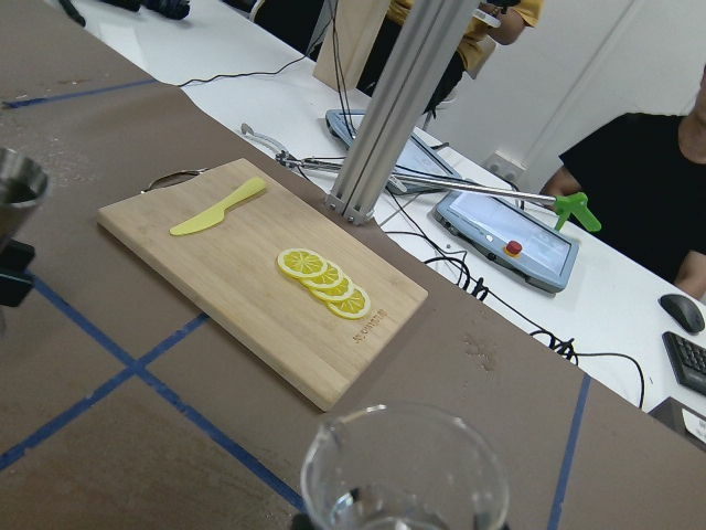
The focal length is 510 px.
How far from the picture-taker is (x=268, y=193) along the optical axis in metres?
0.691

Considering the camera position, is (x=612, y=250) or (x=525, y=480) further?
(x=612, y=250)

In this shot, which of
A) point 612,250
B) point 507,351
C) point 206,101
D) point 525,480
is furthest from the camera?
point 612,250

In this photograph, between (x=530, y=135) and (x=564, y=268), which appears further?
(x=530, y=135)

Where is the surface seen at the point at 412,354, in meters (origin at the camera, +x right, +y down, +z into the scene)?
(0.067, 0.106, 0.592)

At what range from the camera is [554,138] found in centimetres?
238.1

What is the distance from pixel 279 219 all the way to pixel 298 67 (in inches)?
34.05

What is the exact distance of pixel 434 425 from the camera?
221mm

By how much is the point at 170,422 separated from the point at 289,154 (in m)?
0.683

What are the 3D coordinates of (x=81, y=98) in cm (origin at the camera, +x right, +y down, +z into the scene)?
(-39.0, -23.5, 72.6)

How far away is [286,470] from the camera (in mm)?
435

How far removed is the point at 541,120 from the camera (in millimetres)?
2374

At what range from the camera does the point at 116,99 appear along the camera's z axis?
0.757m

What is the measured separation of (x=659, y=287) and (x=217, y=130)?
1.051m

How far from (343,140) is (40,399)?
840 mm

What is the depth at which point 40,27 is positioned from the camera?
82.6 centimetres

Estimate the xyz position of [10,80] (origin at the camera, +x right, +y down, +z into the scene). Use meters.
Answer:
(-0.471, -0.251, 0.696)

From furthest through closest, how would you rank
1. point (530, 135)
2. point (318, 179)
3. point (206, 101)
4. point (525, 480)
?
point (530, 135) > point (206, 101) > point (318, 179) > point (525, 480)

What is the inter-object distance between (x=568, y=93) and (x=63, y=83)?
2.119m

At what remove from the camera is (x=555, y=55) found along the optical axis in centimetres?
223.4

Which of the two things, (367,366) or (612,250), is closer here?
(367,366)

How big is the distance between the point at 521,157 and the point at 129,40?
1889 millimetres

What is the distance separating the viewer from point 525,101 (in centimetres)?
236.6
